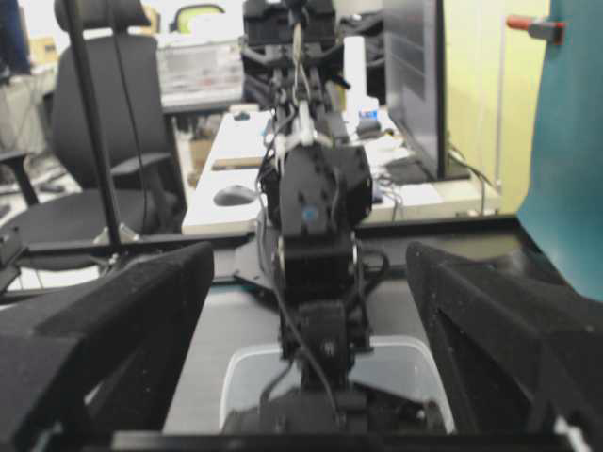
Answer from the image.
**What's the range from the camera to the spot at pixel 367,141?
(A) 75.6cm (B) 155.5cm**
(B) 155.5cm

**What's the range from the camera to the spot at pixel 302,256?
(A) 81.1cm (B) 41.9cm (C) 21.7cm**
(B) 41.9cm

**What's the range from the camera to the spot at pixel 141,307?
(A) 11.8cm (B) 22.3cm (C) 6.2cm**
(A) 11.8cm

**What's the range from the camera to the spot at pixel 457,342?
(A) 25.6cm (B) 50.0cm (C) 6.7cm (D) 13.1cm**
(D) 13.1cm

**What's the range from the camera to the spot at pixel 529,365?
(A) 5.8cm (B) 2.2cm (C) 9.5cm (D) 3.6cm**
(C) 9.5cm

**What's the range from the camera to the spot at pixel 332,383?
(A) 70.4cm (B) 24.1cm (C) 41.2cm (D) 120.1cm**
(C) 41.2cm

